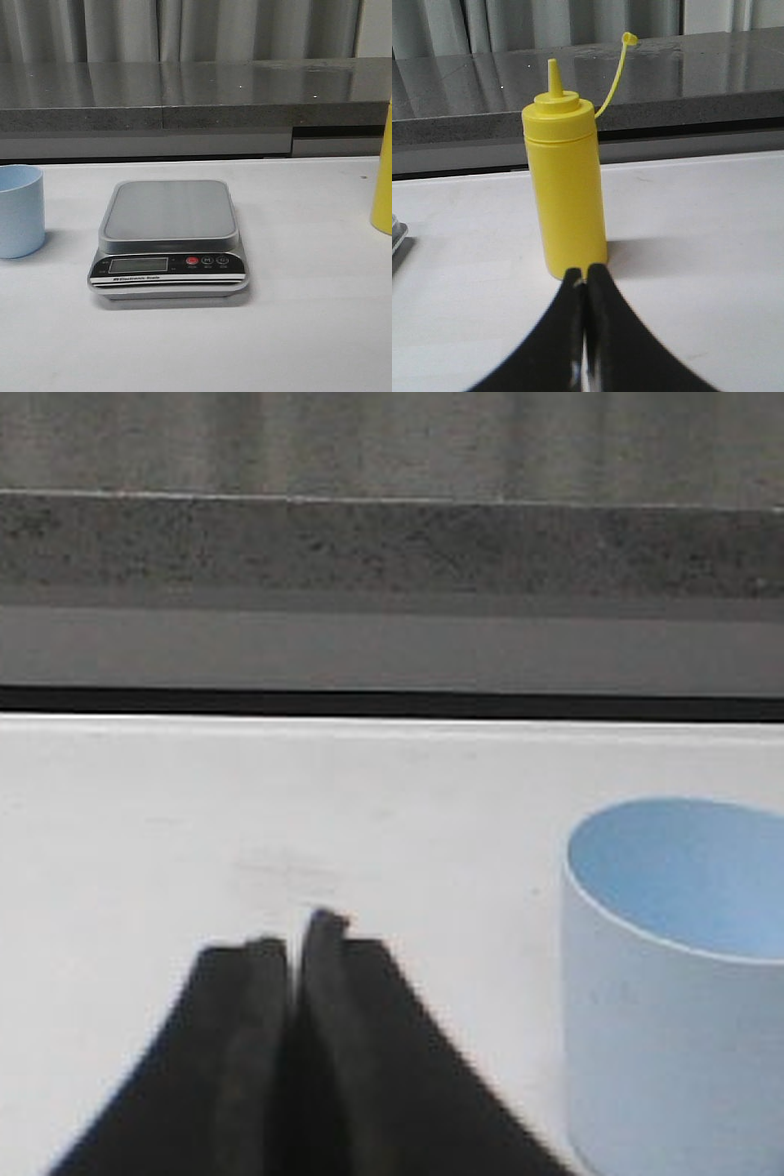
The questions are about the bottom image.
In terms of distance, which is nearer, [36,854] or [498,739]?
[36,854]

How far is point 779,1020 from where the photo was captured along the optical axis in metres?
0.33

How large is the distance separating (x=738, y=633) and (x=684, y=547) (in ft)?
0.18

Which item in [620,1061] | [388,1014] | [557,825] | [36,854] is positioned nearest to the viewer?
[388,1014]

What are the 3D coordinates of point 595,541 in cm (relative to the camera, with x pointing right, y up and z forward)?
(8.0, 9.6, 57.4)

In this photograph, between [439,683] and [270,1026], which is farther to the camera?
[439,683]

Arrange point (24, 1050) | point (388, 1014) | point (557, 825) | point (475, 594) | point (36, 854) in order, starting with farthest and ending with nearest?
point (475, 594)
point (557, 825)
point (36, 854)
point (24, 1050)
point (388, 1014)

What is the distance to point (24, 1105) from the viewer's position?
383 mm

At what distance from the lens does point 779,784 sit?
57.8cm

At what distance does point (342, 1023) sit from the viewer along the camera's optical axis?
10.7cm

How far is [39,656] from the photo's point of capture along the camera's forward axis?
1.926 feet

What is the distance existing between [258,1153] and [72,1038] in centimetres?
33.4

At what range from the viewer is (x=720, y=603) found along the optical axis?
0.60m

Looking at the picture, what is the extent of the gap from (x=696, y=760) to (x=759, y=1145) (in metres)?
0.26

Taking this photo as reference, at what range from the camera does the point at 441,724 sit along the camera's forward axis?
0.61 m

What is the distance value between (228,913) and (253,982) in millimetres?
357

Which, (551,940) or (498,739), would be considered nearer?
(551,940)

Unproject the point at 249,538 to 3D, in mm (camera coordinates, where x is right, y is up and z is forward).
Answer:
(-56, 96, 562)

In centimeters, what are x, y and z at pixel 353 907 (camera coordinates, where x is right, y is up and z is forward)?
(-1.3, -4.1, 48.1)

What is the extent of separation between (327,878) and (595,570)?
0.18 meters

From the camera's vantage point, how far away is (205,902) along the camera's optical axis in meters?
0.48

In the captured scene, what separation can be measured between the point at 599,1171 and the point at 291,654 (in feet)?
0.92

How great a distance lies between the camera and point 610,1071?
1.182ft
